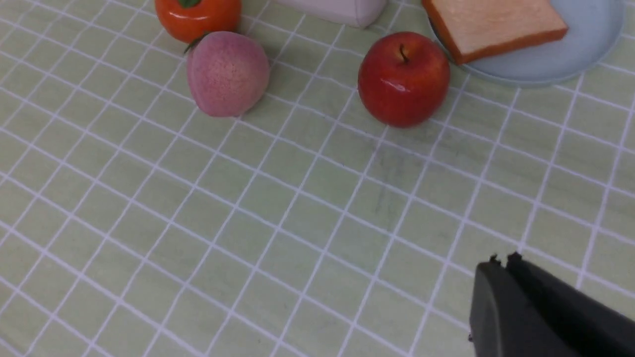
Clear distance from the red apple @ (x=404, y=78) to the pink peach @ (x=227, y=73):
9.0 cm
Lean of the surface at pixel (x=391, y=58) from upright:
87 degrees
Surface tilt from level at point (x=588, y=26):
7 degrees
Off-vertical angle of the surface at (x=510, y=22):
75 degrees
